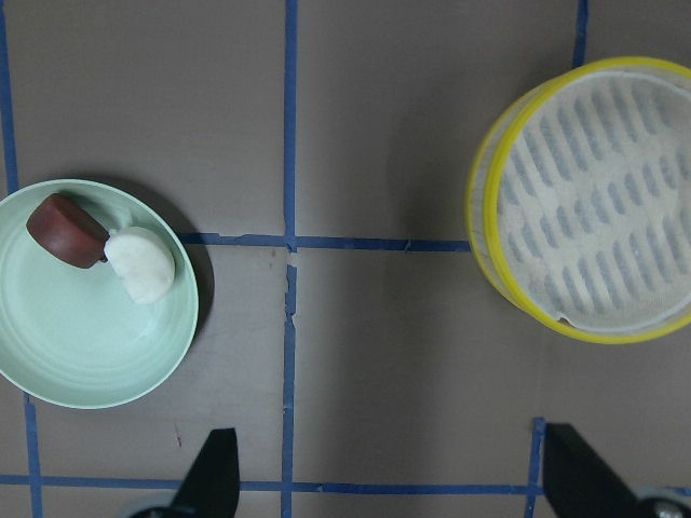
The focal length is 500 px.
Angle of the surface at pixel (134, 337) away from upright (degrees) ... 87
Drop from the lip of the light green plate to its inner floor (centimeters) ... 2.4
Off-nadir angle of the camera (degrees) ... 9
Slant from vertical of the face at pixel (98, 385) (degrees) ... 58
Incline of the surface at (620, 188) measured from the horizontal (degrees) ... 1
